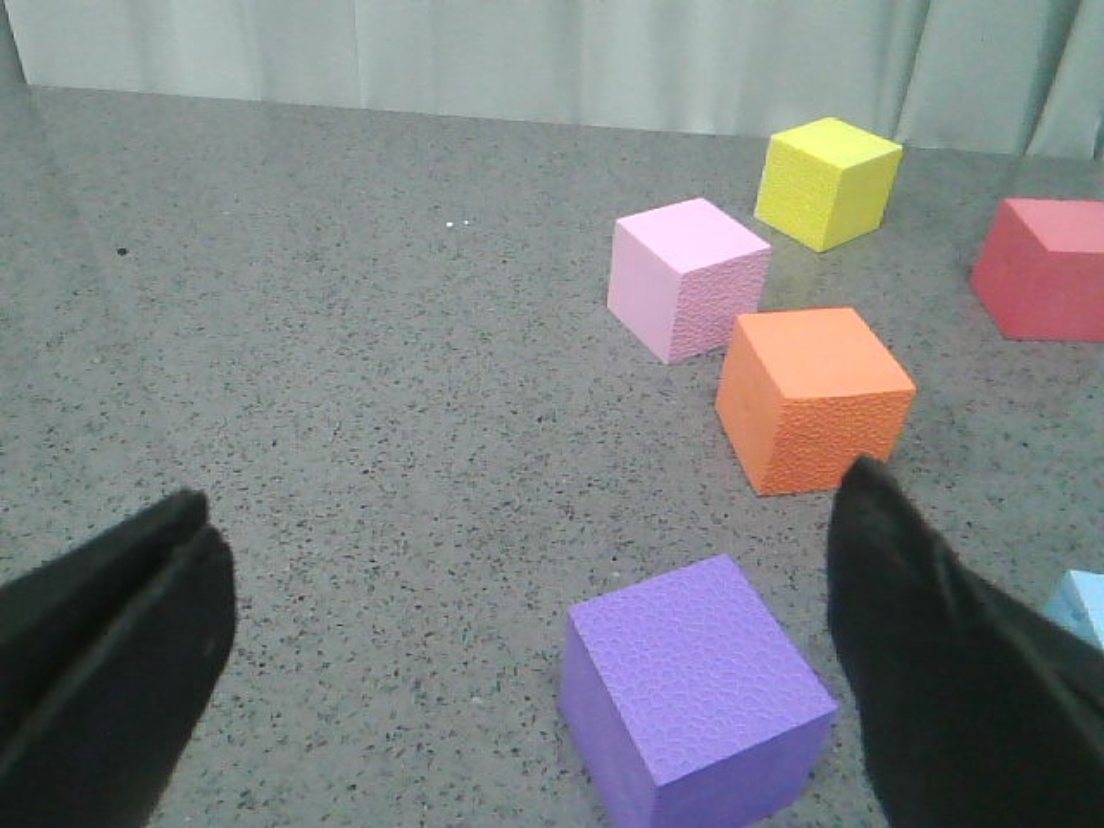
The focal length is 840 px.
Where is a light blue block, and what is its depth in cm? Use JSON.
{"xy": [1075, 608], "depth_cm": 28.2}
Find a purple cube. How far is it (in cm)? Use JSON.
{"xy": [699, 716], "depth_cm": 24.1}
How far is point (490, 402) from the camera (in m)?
0.433
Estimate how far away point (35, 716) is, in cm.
6.4
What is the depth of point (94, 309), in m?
0.482
